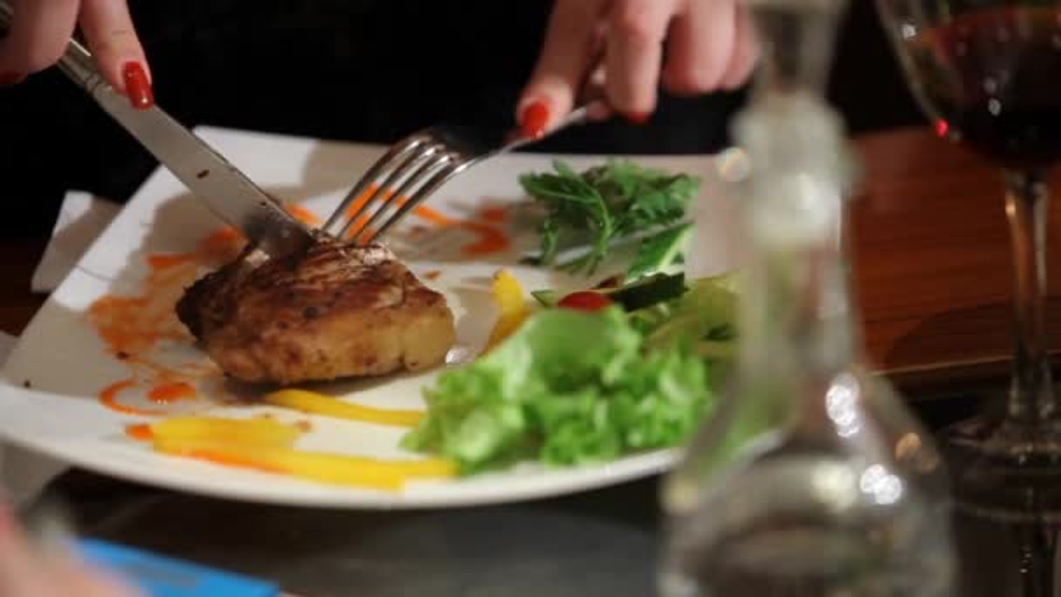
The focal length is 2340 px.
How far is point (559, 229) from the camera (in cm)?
93.6
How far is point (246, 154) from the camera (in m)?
1.048
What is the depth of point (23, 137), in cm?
112.9
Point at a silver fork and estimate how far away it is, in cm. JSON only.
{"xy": [424, 171], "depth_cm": 94.9}
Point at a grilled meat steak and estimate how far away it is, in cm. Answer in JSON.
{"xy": [316, 315], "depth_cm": 81.8}
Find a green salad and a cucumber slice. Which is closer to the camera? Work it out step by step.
Green salad: at (585, 384), depth ≈ 72.3 cm
Cucumber slice: at (629, 292), depth ≈ 83.8 cm
Compare the depths: 72.3 < 83.8
Closer: green salad
